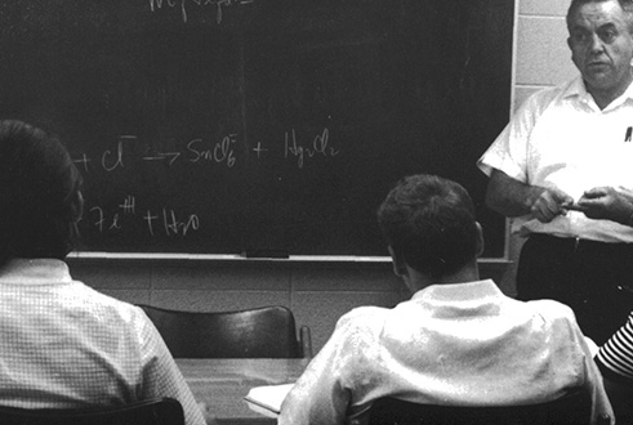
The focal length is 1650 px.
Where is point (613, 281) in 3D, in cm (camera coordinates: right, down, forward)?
(89, 21, 496)

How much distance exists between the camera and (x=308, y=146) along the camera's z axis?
5106mm

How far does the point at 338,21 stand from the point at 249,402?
77.3 inches

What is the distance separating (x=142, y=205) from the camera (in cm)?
499

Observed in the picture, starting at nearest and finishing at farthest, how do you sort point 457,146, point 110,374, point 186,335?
point 110,374 < point 186,335 < point 457,146

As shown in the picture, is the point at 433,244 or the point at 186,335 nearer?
the point at 433,244

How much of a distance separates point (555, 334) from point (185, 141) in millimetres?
2112

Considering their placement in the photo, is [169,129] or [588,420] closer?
[588,420]

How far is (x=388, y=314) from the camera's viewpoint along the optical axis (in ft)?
10.2

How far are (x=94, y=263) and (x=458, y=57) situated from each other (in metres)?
1.30

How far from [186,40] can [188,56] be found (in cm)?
5

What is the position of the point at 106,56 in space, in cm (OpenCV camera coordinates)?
(-62, -46, 494)

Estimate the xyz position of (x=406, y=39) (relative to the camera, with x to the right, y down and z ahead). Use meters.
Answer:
(0.28, -0.54, 5.16)

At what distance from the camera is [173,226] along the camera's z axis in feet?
16.5

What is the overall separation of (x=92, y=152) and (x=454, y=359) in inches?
83.9

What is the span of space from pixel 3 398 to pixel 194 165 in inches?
86.5

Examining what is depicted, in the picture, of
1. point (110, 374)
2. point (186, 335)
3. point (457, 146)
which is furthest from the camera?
point (457, 146)

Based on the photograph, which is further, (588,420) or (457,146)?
(457,146)

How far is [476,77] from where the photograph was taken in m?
5.21

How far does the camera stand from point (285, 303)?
17.0 ft

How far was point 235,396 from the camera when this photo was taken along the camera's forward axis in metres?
3.53

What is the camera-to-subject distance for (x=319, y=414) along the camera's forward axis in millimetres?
3104

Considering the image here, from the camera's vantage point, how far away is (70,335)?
2906mm
